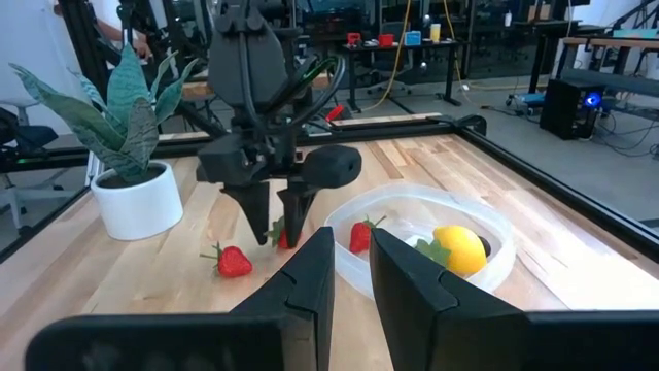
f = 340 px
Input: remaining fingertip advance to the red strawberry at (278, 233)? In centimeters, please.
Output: I'd say 24.7 centimeters.
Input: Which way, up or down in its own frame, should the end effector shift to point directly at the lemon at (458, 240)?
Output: The gripper should go down.
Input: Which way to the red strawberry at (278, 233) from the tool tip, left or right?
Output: Going by the photo, left.
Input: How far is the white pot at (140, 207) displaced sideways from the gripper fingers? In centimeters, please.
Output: My estimate is 24.8 centimeters to the left.
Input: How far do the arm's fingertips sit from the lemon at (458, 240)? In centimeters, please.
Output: Looks like 24.5 centimeters.
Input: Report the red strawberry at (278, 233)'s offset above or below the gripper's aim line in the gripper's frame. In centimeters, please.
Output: Shift 13.3 centimeters down.
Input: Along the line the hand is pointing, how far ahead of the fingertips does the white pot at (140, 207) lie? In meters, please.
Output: 0.286 meters or so.
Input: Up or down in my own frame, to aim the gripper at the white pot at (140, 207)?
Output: It's down in the gripper's frame.
